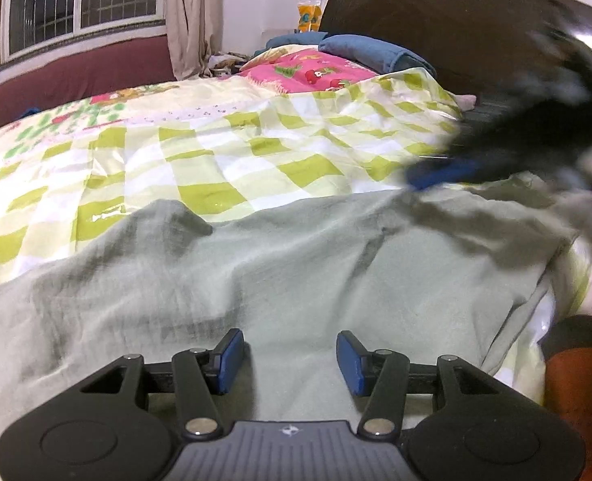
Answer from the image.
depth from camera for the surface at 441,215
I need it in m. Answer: 0.253
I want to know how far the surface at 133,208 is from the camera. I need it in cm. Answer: 23.2
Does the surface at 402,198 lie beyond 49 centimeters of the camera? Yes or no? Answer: no
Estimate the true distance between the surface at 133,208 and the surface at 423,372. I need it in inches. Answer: 9.6
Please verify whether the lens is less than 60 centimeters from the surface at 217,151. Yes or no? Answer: yes
